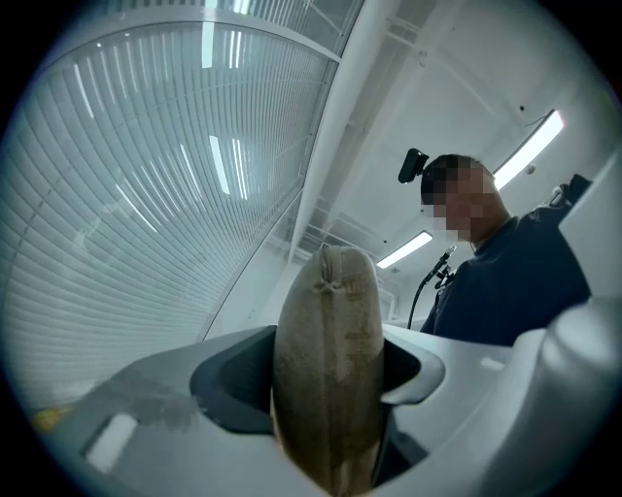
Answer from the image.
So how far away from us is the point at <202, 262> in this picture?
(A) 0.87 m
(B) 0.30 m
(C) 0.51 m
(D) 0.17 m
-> (C) 0.51 m
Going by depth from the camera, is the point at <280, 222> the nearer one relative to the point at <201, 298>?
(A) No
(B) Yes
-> (A) No
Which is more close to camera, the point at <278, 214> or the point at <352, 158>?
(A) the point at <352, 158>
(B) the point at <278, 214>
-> (B) the point at <278, 214>
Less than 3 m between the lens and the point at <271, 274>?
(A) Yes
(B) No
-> (A) Yes
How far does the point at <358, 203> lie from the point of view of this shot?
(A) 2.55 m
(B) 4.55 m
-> (A) 2.55 m
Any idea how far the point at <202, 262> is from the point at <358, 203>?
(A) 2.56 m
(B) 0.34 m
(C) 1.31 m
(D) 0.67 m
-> (A) 2.56 m
